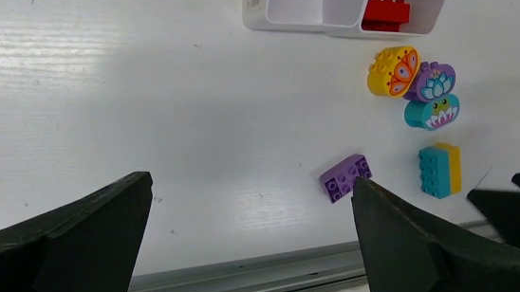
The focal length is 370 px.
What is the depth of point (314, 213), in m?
0.46
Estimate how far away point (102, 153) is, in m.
0.36
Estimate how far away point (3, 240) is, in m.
0.08
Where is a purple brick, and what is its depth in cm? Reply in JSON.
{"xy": [337, 181], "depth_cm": 44.2}
